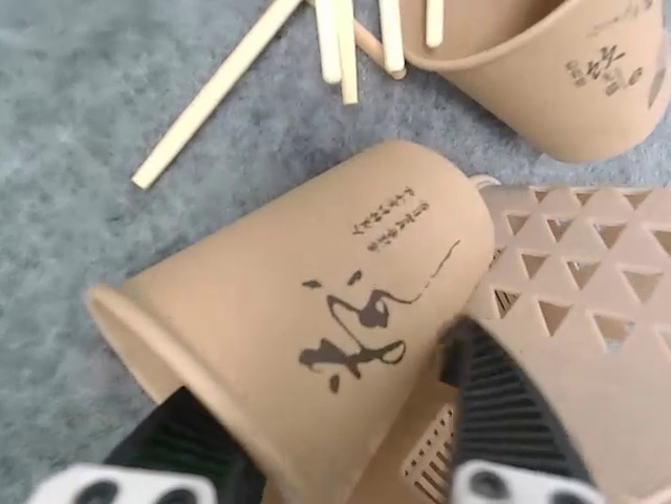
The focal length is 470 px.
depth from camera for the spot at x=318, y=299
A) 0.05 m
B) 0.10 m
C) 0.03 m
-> B
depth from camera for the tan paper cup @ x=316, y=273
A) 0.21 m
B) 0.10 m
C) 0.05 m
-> B
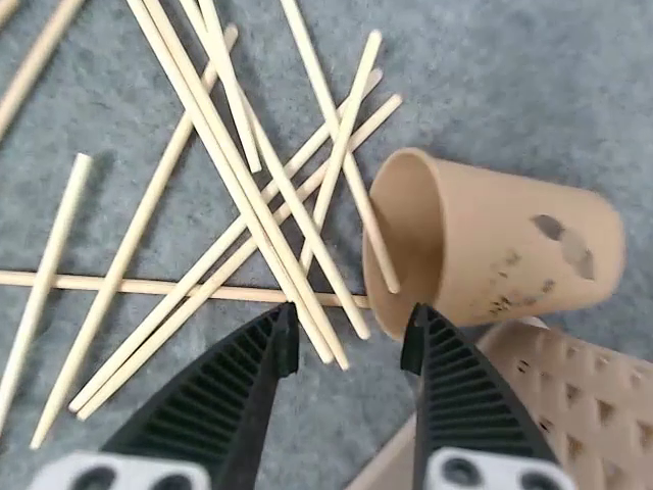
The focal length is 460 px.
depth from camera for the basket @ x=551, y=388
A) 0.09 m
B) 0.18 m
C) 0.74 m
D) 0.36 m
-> B
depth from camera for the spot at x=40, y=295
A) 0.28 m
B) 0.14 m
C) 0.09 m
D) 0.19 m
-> D
